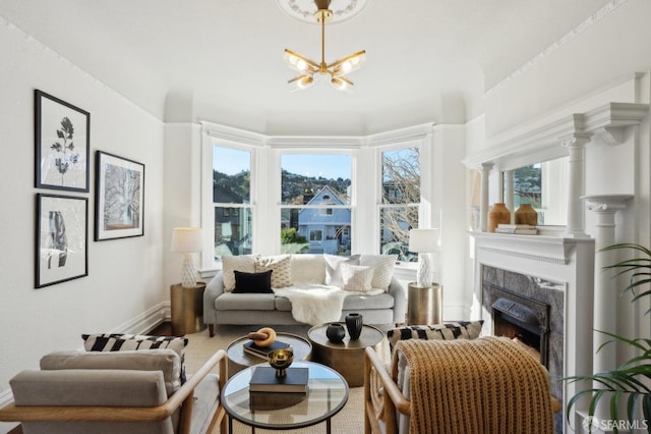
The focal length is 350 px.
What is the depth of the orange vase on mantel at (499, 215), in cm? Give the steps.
Opposite edges: (494, 203), (494, 232)
Physical span ~ 23.4 cm
Apparent span = 232 - 203 = 29 px
Distance = focal length * physical span / apparent span = 350 * 23.4 / 29 = 282.4 cm
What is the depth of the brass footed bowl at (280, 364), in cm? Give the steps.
Opposite edges: (280, 348), (280, 378)
Physical span ~ 16.4 cm
Apparent span = 378 - 348 = 30 px
Distance = focal length * physical span / apparent span = 350 * 16.4 / 30 = 191.3 cm
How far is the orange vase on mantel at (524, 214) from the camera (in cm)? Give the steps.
Opposite edges: (514, 215), (537, 215)
Physical span ~ 17.8 cm
Apparent span = 537 - 514 = 23 px
Distance = focal length * physical span / apparent span = 350 * 17.8 / 23 = 270.9 cm
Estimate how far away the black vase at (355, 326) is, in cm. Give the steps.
Opposite edges: (352, 313), (356, 340)
Physical span ~ 22.0 cm
Apparent span = sqrt((356 - 352)**2 + (340 - 313)**2) = 27 px
Distance = focal length * physical span / apparent span = 350 * 22.0 / 27 = 285.2 cm
